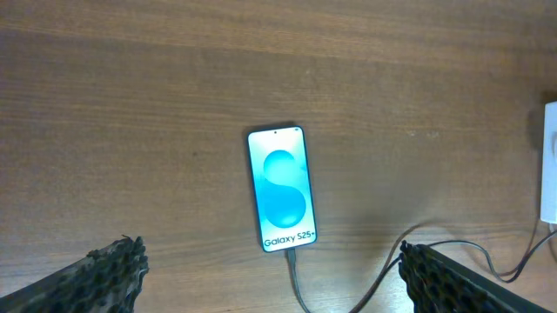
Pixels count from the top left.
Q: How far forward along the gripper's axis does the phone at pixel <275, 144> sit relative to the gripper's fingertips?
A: Approximately 262 millimeters.
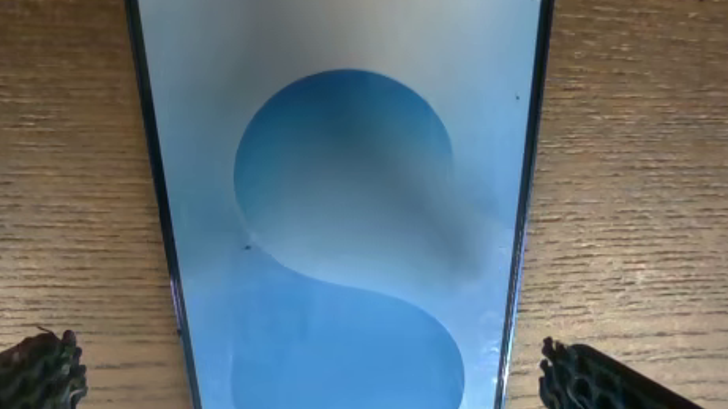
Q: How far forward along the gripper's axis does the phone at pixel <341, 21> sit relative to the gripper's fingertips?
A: Approximately 25 millimeters.
